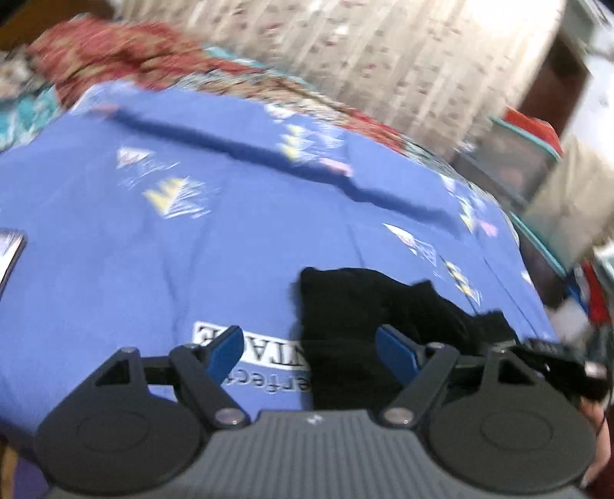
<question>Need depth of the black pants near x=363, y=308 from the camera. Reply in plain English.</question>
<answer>The z-distance from the camera to the black pants near x=363, y=308 is 31.6 centimeters.</answer>
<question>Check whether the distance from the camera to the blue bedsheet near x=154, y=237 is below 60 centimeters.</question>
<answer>Yes</answer>
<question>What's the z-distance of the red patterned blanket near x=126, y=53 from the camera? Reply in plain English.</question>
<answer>The estimated depth of the red patterned blanket near x=126, y=53 from the camera is 51.2 centimeters.</answer>
